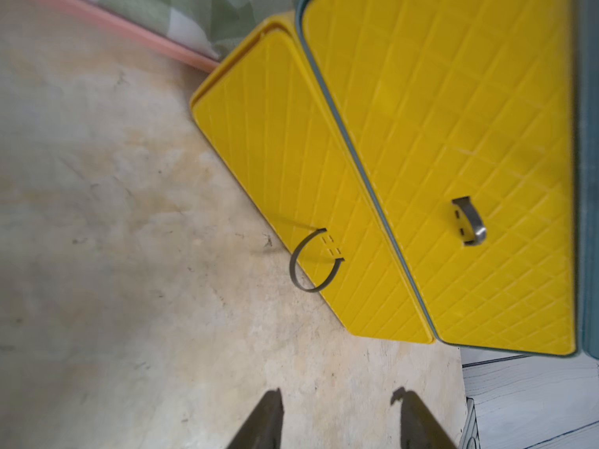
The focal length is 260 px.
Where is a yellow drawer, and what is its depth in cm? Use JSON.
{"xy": [262, 115], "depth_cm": 11.6}
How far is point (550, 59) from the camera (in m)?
0.071
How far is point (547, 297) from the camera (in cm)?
12.3
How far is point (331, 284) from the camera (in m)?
0.182
